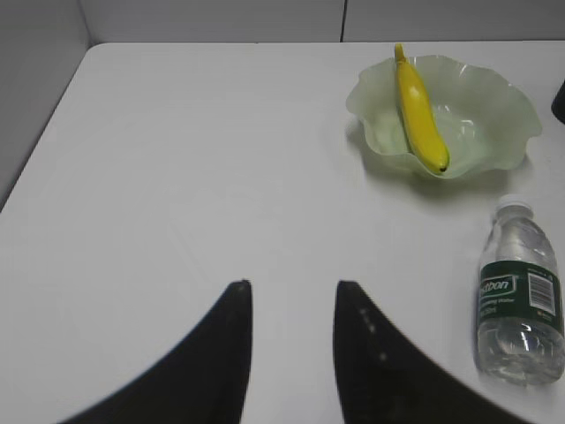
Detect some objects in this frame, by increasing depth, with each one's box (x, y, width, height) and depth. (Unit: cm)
clear plastic water bottle: [477, 195, 88, 190], 31.7 cm
yellow banana: [395, 43, 54, 131], 47.0 cm
pale green bowl: [346, 56, 196, 123], 53.5 cm
black object: [552, 82, 13, 42], 56.4 cm

